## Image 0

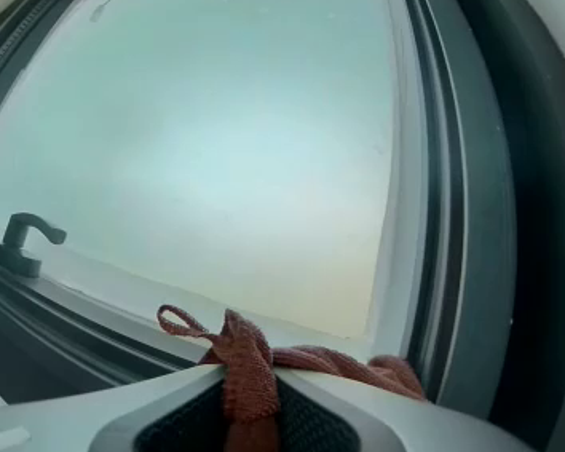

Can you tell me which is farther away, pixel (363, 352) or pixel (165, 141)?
pixel (165, 141)
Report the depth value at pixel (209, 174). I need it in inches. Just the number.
8.2
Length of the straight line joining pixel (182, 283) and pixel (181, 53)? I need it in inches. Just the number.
11.1
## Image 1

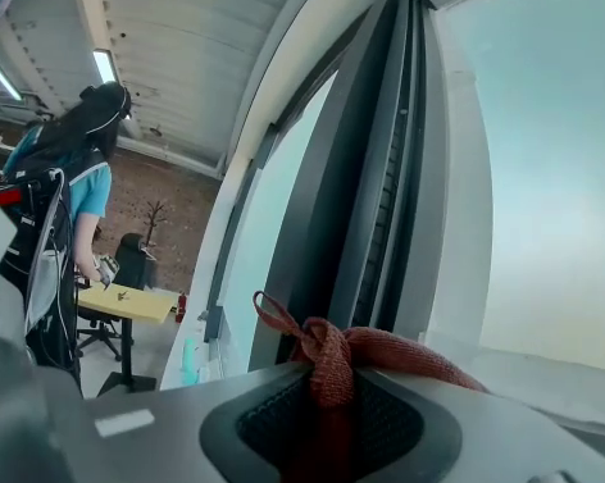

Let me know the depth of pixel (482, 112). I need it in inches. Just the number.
5.6
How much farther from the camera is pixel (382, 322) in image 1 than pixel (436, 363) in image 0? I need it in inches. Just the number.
1.4
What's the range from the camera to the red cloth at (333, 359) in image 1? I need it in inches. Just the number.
3.3
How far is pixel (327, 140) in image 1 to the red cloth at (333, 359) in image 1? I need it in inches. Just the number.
7.3
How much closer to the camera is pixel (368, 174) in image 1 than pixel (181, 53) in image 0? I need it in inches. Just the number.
4.2
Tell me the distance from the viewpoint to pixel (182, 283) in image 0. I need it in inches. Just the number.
7.2
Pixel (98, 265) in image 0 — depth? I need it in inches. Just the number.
7.5
